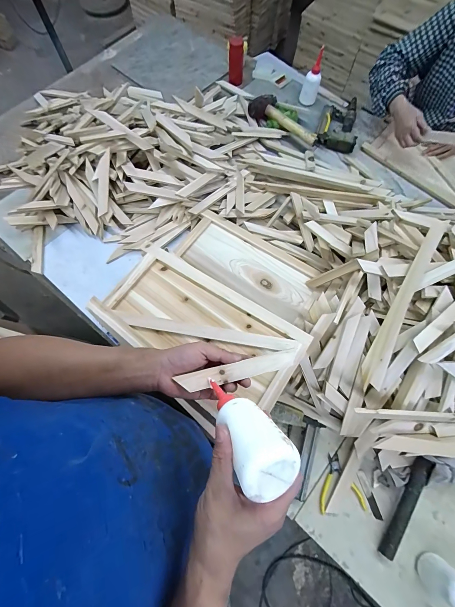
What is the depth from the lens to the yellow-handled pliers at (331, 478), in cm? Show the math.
Edges: (334, 453), (334, 513)
True size across the view ≈ 13.8 cm
Size in pixels = 513 − 453 = 60 px
Focal length ≈ 260 px
Depth = focal length × true size / size in pixels = 260 × 13.8 / 60 = 59.8 cm
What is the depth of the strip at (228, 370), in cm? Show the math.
Edges: (177, 384), (298, 352)
True size across the view ≈ 19.3 cm
Size in pixels = √((298 − 177)² + (384 − 352)²) = 125 px
Depth = focal length × true size / size in pixels = 260 × 19.3 / 125 = 40.1 cm
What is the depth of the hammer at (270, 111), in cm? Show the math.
Edges: (248, 104), (317, 136)
True size across the view ≈ 27.0 cm
Size in pixels = √((317 − 248)² + (136 − 104)²) = 76 px
Depth = focal length × true size / size in pixels = 260 × 27.0 / 76 = 92.4 cm
